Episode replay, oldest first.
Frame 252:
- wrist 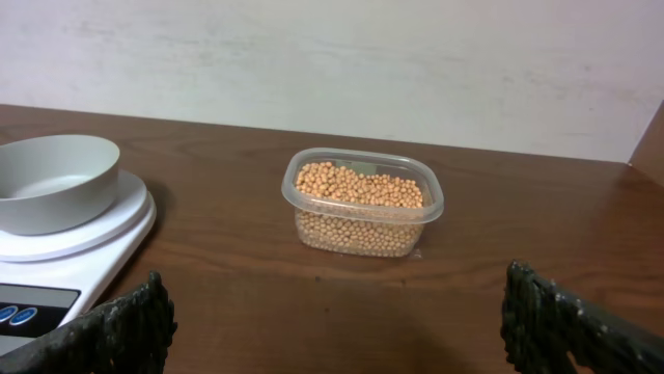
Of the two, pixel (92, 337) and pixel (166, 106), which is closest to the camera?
I'd say pixel (92, 337).
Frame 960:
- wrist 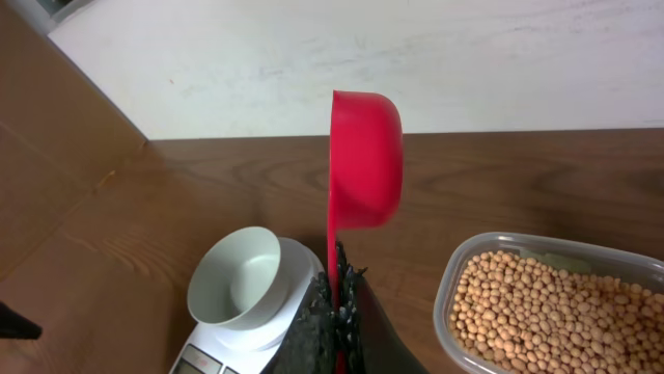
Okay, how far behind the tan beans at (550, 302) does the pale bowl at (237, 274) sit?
Around 169 mm, I think.
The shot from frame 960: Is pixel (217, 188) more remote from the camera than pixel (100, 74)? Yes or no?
No.
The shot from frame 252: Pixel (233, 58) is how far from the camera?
Roughly 555 mm.
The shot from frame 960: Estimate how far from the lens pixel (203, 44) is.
The depth is 602 mm.
